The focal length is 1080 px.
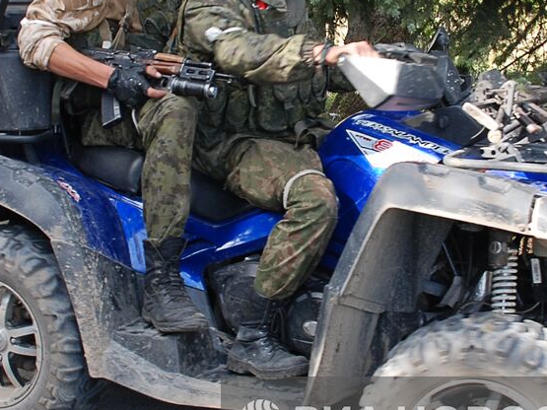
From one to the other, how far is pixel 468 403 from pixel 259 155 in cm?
111

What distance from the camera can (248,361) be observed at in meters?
3.77

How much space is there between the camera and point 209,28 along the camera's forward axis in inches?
147

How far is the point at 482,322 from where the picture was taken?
3298 mm

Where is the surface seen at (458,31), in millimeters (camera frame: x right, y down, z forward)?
(1082, -1020, 6312)

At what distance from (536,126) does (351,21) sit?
3.15 metres

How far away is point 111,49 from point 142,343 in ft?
3.73

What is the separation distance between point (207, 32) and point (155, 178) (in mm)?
549

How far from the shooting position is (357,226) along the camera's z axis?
3443 millimetres

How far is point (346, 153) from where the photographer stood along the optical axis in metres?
3.84

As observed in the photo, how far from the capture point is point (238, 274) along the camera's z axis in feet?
13.1

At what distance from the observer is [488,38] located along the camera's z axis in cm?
620

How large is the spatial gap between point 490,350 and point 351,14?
134 inches

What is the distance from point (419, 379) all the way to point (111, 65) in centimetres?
157

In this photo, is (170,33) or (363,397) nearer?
(363,397)

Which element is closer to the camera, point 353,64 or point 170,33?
point 353,64

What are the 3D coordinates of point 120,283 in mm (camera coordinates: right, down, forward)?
(-560, 286, 3948)

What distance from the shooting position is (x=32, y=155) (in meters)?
4.24

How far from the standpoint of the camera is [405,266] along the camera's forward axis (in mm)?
3503

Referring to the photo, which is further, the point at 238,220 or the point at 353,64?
the point at 238,220

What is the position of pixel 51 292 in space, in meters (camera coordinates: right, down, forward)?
(-0.80, 0.32, 3.90)
